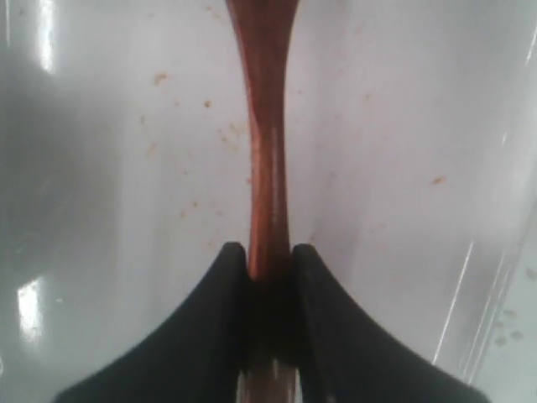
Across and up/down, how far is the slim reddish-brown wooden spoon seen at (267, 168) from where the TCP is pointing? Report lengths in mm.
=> 0 millimetres to the right / 40 millimetres up.
